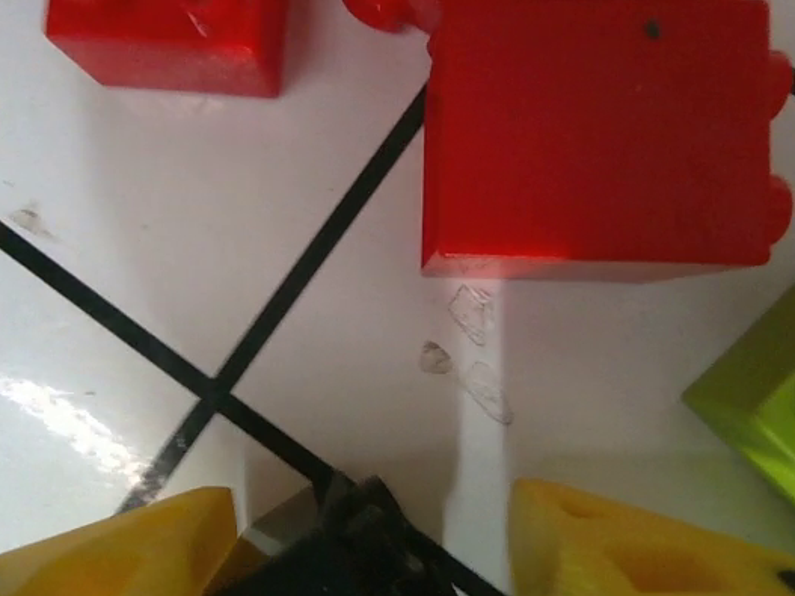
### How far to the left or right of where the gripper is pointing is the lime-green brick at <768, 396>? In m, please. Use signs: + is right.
0.054

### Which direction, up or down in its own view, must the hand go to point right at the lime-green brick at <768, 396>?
up

